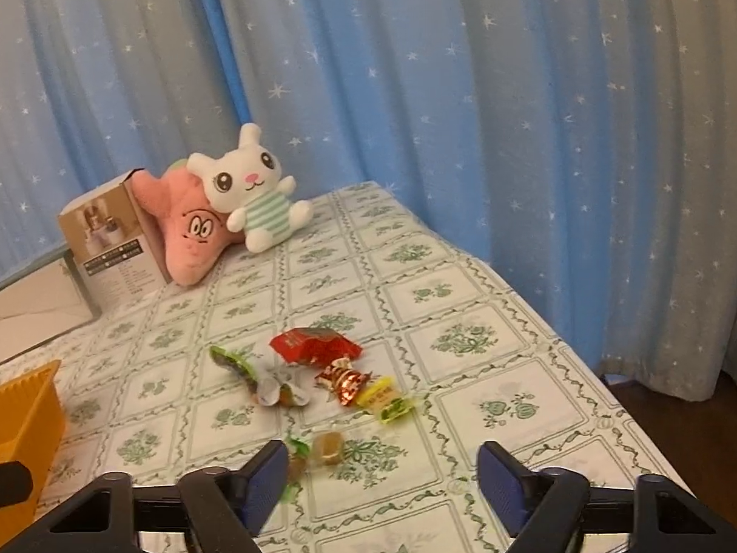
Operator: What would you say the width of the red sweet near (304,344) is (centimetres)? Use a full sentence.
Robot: The estimated width of the red sweet near (304,344) is 3.1 cm.
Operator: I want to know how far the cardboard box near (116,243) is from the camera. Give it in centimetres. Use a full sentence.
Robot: The cardboard box near (116,243) lies at roughly 60.4 cm from the camera.
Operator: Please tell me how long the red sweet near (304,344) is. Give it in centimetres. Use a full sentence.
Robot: Physically, the red sweet near (304,344) is about 7.7 cm in length.
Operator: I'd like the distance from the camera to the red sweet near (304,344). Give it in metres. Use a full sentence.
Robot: From where the picture was taken, the red sweet near (304,344) is about 0.361 m away.
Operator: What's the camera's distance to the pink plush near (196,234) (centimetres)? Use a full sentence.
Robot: In camera coordinates, the pink plush near (196,234) has a depth of 62.4 cm.
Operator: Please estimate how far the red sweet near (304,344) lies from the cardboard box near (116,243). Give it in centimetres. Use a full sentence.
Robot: The direct distance between the red sweet near (304,344) and the cardboard box near (116,243) works out to 45.2 cm.
